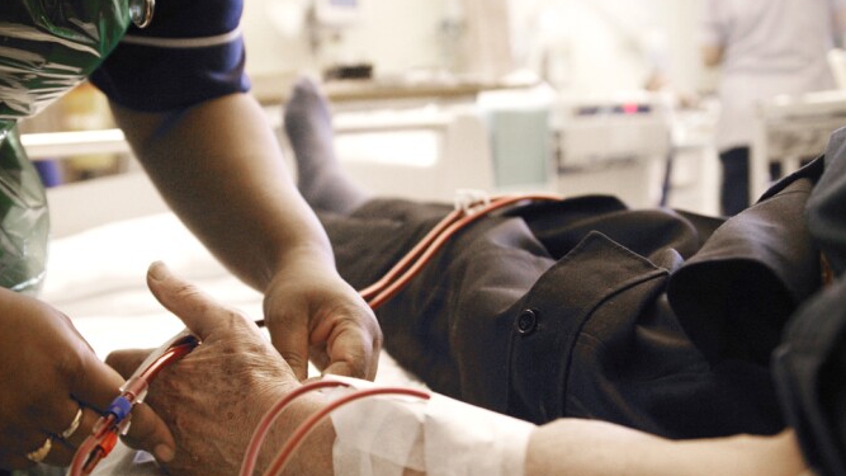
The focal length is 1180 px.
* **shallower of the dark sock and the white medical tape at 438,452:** The white medical tape
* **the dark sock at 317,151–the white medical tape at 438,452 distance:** 45 in
